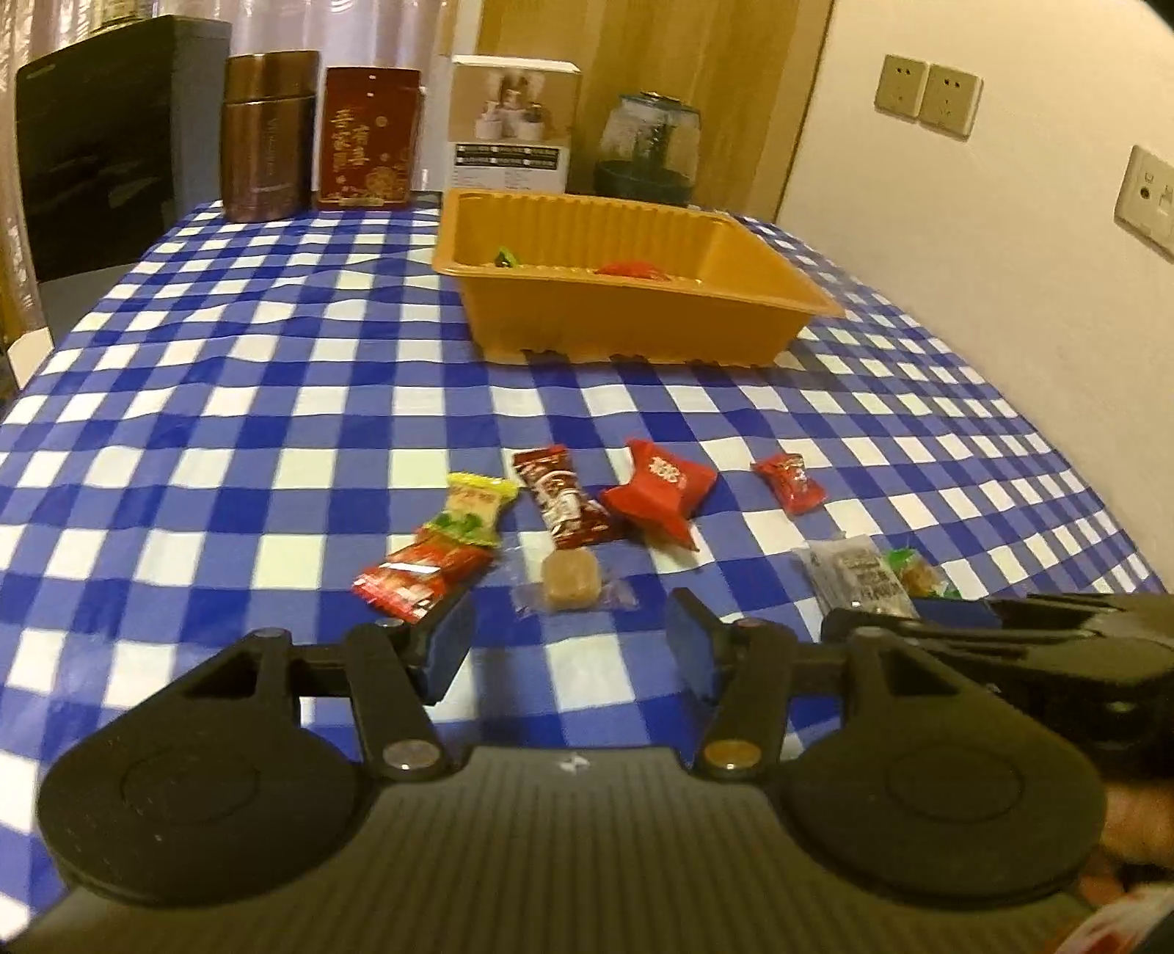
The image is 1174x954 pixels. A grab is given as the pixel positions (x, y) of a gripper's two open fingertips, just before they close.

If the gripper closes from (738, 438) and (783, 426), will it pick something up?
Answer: No

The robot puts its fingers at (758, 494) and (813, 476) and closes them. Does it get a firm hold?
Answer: Yes

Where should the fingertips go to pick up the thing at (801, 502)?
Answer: [[743, 492], [822, 475]]

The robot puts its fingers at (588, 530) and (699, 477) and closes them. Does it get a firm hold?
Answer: No

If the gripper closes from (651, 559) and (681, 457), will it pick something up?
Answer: Yes

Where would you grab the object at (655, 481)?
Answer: [[604, 480], [710, 523]]

